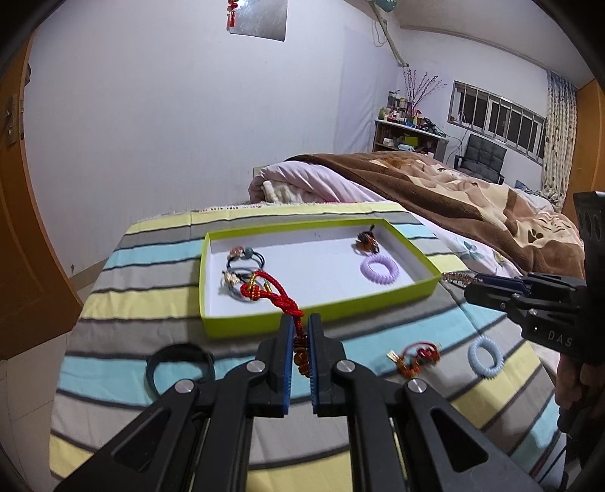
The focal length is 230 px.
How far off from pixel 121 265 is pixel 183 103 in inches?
40.19

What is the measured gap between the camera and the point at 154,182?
3.192 feet

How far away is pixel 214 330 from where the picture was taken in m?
0.194

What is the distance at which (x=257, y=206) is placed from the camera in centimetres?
43.8

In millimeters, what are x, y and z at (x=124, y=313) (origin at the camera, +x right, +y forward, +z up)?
(-203, 209, -62)

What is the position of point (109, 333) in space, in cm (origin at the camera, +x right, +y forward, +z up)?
(-20.9, 18.3, -8.1)

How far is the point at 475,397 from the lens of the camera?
153mm

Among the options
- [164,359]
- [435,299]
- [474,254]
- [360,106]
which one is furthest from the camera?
[360,106]

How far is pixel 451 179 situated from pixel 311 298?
1.155 m

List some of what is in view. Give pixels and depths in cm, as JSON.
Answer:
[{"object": "striped bedspread", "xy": [114, 310], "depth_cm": 20.8}]

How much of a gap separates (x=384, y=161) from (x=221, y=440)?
1.041 meters

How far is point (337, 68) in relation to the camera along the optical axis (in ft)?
4.439

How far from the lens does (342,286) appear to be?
275 mm

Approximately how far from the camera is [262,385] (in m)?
0.069

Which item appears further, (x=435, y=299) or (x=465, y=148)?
(x=465, y=148)

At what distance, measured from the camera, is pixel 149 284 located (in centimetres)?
25.2

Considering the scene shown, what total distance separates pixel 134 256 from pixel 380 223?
398 millimetres

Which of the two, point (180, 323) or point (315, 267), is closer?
point (180, 323)
